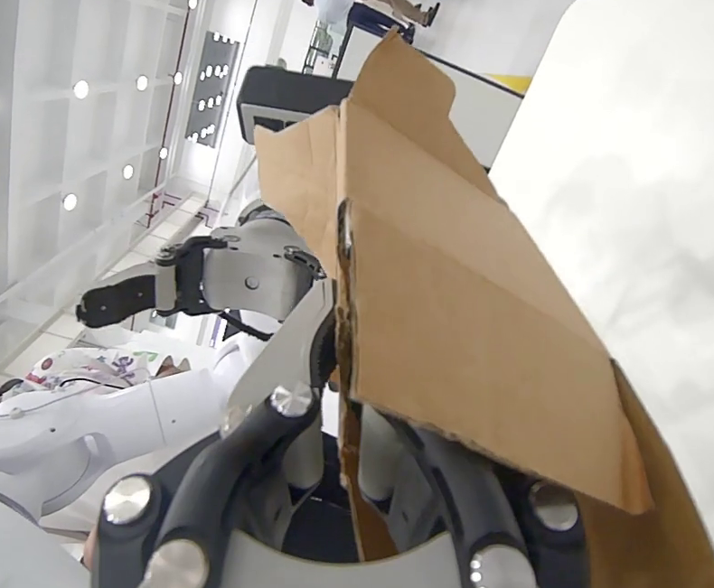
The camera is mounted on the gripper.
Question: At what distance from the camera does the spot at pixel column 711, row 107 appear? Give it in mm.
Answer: About 292 mm

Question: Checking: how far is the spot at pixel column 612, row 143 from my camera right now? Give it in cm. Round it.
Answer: About 39 cm

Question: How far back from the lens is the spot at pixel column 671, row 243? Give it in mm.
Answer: About 304 mm

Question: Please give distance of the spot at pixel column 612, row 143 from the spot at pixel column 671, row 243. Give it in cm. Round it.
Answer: About 13 cm

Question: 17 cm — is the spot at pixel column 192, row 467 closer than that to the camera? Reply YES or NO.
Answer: YES

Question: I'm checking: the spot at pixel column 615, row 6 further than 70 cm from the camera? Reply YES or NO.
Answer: NO

